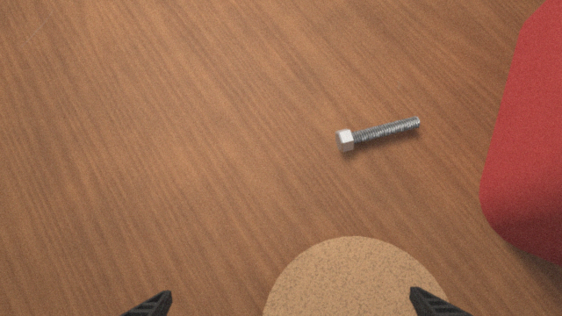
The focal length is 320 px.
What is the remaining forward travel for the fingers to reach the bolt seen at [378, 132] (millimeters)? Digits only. 77
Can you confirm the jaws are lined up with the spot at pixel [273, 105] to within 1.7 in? nope
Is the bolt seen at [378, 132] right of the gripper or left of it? right
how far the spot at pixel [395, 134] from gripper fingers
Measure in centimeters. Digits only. 12.2
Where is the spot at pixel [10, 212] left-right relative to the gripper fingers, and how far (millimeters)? 166 left
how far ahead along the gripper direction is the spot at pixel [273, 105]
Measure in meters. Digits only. 0.097
